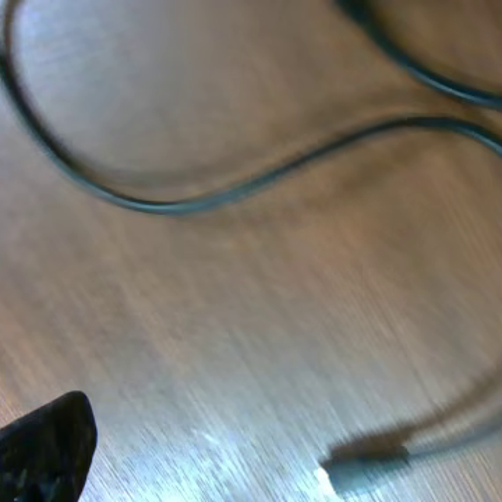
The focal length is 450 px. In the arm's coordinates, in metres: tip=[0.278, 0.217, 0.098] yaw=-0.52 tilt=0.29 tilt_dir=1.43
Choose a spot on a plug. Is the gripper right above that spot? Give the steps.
Plug: at (366, 473)
Spot straight below the gripper: (342, 288)
Gap right in the picture: about 0.012 m
Gap up in the picture: about -0.092 m
Picture right, in the arm's axes = (cos(yaw), sin(yaw)) = (cos(-0.52), sin(-0.52)) = (0.868, -0.497)
Picture up, in the arm's axes = (-sin(yaw), cos(yaw)) = (0.497, 0.868)
Move = gap right * picture right + gap up * picture up = 0.012 * (0.868, -0.497) + (-0.092) * (0.497, 0.868) = (-0.035, -0.086) m
New position = tip + move = (0.278, 0.217) + (-0.035, -0.086) = (0.243, 0.131) m
Length of the move = sqrt((-0.035)^2 + (-0.086)^2) = 0.093 m
Lined up (within 0.02 m)? 0.093 >= 0.02, so no
